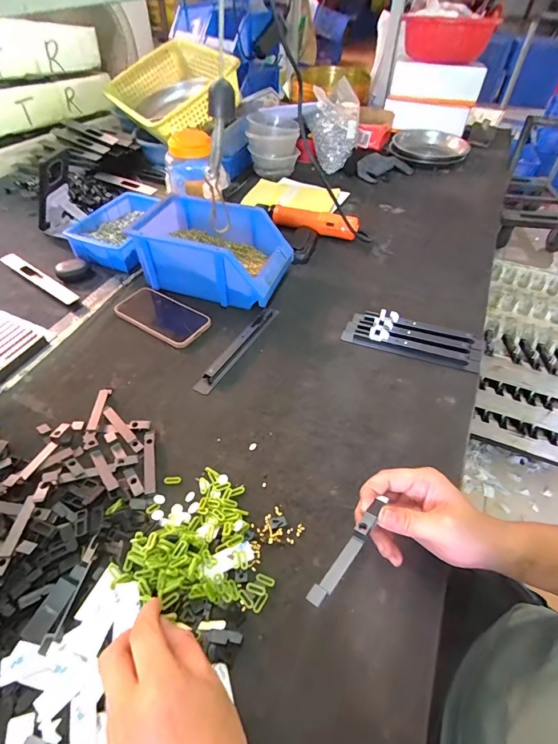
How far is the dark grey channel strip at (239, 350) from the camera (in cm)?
59.9
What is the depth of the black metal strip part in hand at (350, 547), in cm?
34.0
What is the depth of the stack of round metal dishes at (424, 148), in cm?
112.1
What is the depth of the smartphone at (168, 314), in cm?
64.4
